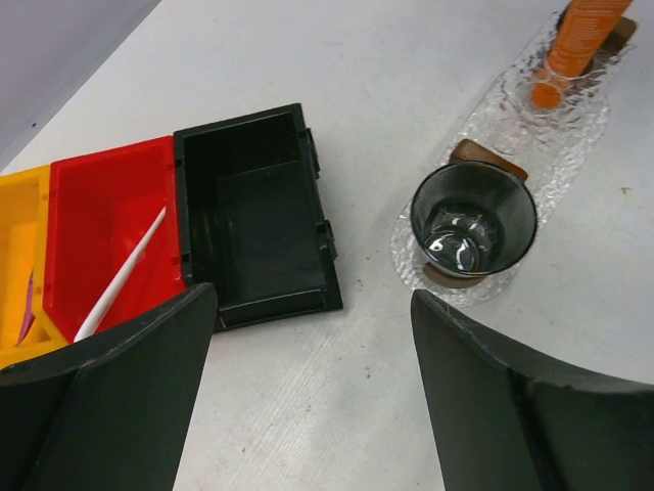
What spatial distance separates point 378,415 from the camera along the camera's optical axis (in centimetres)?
34.1

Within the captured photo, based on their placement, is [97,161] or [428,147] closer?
[97,161]

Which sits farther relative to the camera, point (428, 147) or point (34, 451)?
point (428, 147)

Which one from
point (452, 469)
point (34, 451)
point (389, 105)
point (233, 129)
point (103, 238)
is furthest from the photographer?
point (389, 105)

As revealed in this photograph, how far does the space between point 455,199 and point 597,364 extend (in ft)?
0.61

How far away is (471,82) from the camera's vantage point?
1.408 feet

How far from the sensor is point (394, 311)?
36.6cm

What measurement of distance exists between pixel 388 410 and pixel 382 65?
36.1 cm

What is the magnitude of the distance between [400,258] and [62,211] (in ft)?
1.02

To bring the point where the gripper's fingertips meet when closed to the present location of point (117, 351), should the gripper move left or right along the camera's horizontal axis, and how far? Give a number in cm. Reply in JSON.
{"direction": "left", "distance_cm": 3.9}

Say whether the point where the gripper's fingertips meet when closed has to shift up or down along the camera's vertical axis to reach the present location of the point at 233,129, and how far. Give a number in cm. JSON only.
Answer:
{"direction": "up", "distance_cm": 12.6}

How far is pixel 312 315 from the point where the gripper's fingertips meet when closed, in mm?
230

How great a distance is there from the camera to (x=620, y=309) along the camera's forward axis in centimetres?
34.1

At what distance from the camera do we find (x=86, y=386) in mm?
71

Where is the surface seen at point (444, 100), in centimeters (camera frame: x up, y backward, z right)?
(15.9, -42.7, 12.7)

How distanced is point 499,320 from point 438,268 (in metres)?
0.10

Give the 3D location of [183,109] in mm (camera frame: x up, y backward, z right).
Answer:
(164, -468, -166)

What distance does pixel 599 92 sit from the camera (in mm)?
405

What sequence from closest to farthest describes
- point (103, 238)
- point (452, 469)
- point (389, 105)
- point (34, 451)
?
point (34, 451), point (452, 469), point (103, 238), point (389, 105)

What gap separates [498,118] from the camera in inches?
16.05

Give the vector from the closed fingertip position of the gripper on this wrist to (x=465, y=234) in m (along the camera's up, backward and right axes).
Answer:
(0.030, -0.184, 0.122)

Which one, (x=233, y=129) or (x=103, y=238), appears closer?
(x=233, y=129)

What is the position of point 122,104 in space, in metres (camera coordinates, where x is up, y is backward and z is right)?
(0.176, -0.483, -0.246)

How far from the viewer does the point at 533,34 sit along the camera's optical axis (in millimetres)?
437

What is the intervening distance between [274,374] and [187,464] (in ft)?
0.35

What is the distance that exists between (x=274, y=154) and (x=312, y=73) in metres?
0.12

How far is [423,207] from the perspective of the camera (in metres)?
0.29
